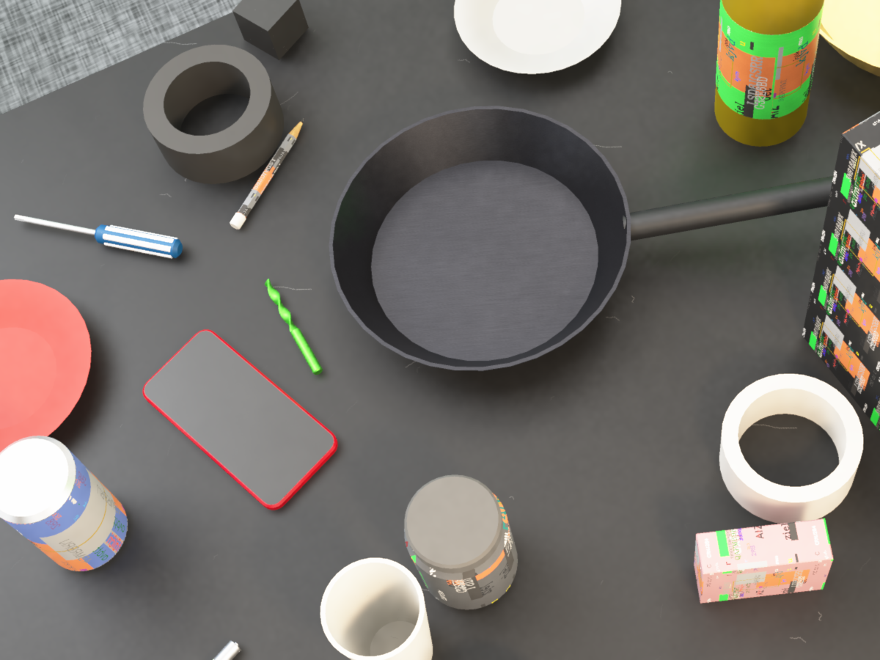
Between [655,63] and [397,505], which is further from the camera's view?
[655,63]

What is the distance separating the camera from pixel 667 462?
3.646 ft

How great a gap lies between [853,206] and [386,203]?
1.411 feet

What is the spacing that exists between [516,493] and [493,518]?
114 millimetres

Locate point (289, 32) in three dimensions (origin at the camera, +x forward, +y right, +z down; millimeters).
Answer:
(1316, -134, -265)

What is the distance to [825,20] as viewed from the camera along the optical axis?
49.65 inches

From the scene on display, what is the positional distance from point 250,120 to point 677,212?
1.201 feet

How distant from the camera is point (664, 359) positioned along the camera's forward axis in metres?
1.148

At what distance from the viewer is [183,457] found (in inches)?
45.92

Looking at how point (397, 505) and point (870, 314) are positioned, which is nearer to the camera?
point (870, 314)

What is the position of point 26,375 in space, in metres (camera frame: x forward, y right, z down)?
(1.214, -0.340, 0.037)

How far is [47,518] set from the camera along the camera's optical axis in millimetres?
1032

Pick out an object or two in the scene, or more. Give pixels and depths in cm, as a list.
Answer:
- phone (240, 419): 116.5 cm

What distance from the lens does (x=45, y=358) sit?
1.218 metres

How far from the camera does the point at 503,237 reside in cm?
121.0

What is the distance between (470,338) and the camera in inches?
46.23

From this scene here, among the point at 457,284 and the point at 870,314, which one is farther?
the point at 457,284

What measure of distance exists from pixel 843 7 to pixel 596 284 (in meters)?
0.338
